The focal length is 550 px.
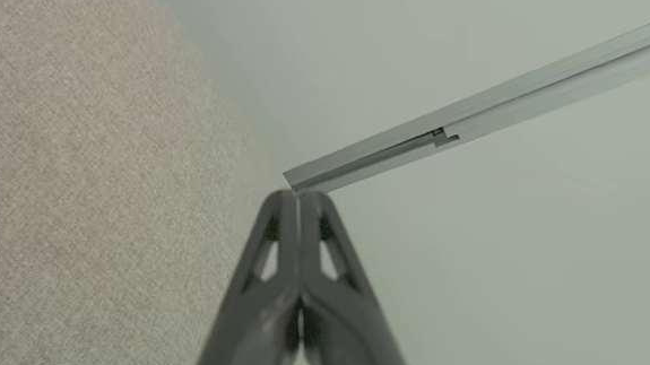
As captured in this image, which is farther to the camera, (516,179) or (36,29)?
(516,179)

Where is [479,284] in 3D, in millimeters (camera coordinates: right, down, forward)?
(261, 172, 944)

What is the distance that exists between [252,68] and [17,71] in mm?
524

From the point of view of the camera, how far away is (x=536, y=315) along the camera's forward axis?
97.8cm

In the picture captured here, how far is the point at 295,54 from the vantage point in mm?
724

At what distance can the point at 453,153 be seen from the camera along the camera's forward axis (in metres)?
0.811

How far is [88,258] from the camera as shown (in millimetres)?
224

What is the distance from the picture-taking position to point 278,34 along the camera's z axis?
71.0 centimetres

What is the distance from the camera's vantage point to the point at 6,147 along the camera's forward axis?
0.205 meters

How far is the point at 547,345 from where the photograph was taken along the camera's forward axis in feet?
3.325

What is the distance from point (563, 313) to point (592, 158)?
0.312 m

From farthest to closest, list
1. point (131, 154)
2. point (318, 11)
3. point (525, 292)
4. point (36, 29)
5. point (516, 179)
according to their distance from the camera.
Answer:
point (525, 292) > point (516, 179) > point (318, 11) > point (131, 154) > point (36, 29)

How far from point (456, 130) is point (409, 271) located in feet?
0.893

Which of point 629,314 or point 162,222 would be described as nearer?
point 162,222

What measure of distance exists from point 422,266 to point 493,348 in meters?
0.243

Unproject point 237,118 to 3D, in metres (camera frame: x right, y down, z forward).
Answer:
(-0.070, -0.052, 0.445)

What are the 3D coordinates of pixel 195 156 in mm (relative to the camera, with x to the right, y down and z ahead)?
(-80, -16, 340)

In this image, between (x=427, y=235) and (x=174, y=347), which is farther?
(x=427, y=235)

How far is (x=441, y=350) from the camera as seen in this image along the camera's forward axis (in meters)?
1.035

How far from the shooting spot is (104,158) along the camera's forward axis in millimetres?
256

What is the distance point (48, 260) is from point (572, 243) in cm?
84.8

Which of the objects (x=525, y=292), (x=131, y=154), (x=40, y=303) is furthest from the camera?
(x=525, y=292)

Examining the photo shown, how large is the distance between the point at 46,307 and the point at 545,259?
85.1 cm
